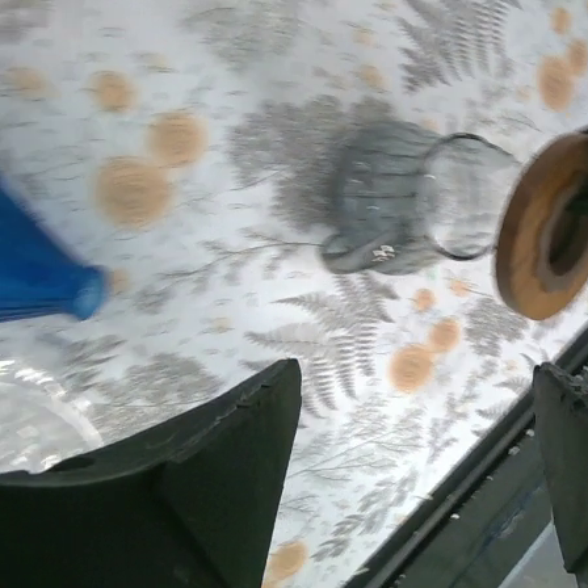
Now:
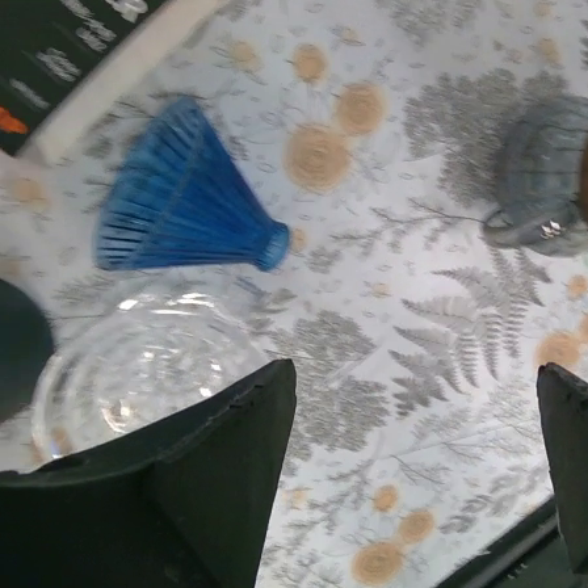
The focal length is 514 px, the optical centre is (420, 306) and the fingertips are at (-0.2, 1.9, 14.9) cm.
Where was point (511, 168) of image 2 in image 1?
[345, 192]
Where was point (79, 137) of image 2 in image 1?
out of view
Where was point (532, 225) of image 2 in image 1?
[368, 248]
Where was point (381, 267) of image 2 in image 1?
[219, 300]
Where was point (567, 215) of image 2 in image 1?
[401, 238]
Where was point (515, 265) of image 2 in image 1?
[360, 286]
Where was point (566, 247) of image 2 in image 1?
[405, 266]
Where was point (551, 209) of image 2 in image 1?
[386, 232]
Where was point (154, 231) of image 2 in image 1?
out of view
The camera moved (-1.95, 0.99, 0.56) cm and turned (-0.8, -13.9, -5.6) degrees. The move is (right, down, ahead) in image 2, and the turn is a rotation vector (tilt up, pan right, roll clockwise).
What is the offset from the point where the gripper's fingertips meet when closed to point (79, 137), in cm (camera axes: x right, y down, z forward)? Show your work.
Match in image 1: out of view, so can't triangulate
Estimated depth ≈ 27.4 cm
Right of the camera ≈ -18.5 cm
Down from the camera ≈ -9.2 cm
From the fingertips = (right, down, depth) - fingertips = (-18.5, -9.2, 27.4) - (-0.2, 1.9, 14.9) = (-18.3, -11.1, 12.5) cm
Would the fingertips close on that exact spot? no
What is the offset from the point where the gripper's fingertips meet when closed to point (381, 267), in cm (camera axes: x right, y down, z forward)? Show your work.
Match in image 1: (219, 300)
Lens distortion: small
Corrected for the turn = (219, 300) rotated by (0.8, 13.9, 5.6) degrees = (354, 281)
Parallax in x = 354 - 381 = -27 px
Pixels from centre = 354 - 420 = -66 px
Depth = (focal length · move right - pixels from centre · move ahead) / parallax = (514 · (-1.95) - (-66) · 0.56) / (-27) = (-1002.3 - (-36.96)) / (-27) = -965.34 / (-27) = 35.8 cm
Right of the camera = (x - centre x) · depth / focal length = (381 - 420) · 35.8 / 514 = -2.7 cm
Down from the camera = (y - centre y) · depth / focal length = (267 - 306) · 35.8 / 514 = -2.7 cm
From the fingertips = (right, down, depth) - fingertips = (-2.7, -2.7, 35.8) - (-0.2, 1.9, 14.9) = (-2.5, -4.6, 20.9) cm
Would the fingertips close on that exact spot? no
